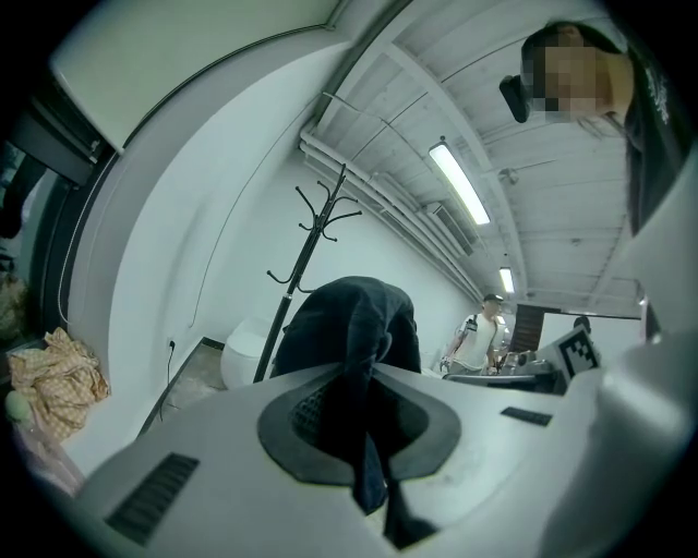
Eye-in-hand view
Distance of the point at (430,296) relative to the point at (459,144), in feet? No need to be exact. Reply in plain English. Going straight from the point at (459,144) to the point at (430,296) covers 9 ft.
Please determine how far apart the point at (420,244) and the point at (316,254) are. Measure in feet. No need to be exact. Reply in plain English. The point at (316,254) lies at a distance from the point at (420,244) of about 7 ft.
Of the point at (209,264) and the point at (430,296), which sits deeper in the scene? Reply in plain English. Between the point at (430,296) and the point at (209,264), the one that lies farther from the camera is the point at (430,296).
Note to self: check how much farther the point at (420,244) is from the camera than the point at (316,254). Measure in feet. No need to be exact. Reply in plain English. Seen from the camera, the point at (420,244) lies further off than the point at (316,254) by about 3 ft.
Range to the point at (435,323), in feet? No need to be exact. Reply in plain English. In this image, the depth of the point at (435,323) is roughly 12 ft.
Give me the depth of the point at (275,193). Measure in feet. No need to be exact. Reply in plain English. The camera depth at the point at (275,193) is 6 ft.
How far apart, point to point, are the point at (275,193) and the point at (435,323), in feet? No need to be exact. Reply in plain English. distance from the point at (275,193) to the point at (435,323) is roughly 13 ft
